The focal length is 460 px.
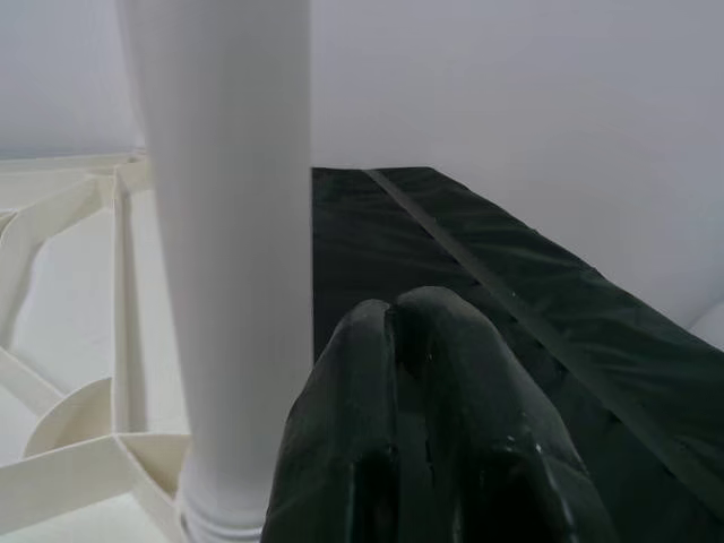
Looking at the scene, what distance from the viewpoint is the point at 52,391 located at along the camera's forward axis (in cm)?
19.7

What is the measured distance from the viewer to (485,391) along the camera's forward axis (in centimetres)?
6.0

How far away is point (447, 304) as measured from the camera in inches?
3.21

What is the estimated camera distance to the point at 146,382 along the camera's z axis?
0.225 meters

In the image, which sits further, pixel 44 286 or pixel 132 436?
pixel 44 286

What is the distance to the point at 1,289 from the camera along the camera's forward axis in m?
0.293

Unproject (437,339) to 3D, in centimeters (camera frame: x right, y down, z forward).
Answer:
(1.3, 1.2, 7.3)

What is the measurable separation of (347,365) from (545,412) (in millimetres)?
28

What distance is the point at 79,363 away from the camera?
223 millimetres

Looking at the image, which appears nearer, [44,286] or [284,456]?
[284,456]

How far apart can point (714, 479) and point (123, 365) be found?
0.287 m

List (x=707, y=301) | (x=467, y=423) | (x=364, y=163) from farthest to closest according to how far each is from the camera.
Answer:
1. (x=707, y=301)
2. (x=364, y=163)
3. (x=467, y=423)

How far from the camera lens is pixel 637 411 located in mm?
244

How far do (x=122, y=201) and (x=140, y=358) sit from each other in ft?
0.817

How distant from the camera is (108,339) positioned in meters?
0.245

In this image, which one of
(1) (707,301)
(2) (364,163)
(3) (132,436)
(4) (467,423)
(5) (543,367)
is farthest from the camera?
(1) (707,301)

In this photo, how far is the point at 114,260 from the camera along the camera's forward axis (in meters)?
0.330

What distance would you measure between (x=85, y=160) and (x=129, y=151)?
0.047 meters

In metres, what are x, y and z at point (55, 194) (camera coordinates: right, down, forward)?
(-0.285, -0.067, 0.425)

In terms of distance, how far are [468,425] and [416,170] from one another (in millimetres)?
554

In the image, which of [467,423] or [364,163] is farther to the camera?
[364,163]

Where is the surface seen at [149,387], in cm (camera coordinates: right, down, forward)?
(-10.3, 6.0, 22.2)

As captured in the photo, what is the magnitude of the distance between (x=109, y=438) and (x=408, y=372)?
4.90 inches
